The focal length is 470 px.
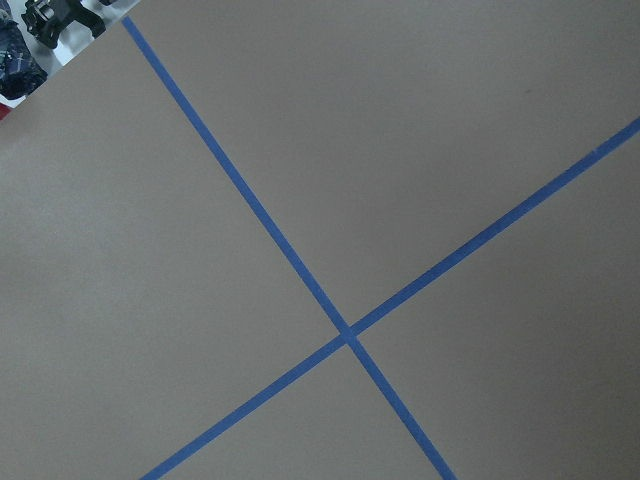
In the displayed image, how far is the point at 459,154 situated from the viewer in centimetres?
41.8

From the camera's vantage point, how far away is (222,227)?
1.470 feet

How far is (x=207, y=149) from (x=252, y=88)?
0.242ft

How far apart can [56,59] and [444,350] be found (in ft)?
1.931

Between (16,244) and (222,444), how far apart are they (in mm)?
296

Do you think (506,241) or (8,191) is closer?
(506,241)

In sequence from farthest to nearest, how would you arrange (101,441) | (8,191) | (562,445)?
(8,191), (101,441), (562,445)

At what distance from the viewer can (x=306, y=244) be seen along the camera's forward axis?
1.424 feet

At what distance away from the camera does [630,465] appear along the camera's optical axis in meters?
0.379

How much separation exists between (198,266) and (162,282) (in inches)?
1.57

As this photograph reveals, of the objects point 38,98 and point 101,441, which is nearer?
point 101,441

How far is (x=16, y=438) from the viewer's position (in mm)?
466

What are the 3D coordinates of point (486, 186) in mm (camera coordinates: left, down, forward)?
(-147, -50, 412)

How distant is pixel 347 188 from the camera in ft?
1.416

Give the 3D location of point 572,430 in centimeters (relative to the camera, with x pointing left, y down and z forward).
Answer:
(-21.1, 15.7, 38.8)

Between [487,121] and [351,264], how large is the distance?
177mm

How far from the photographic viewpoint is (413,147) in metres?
0.425

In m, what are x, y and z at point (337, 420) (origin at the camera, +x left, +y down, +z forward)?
(-0.015, 0.160, 0.419)

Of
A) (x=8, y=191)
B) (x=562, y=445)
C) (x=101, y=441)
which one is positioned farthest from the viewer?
(x=8, y=191)

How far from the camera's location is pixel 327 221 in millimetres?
432

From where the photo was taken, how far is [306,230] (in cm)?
43.5

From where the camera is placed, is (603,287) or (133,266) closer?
(603,287)

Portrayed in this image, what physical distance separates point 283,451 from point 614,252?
0.337 meters
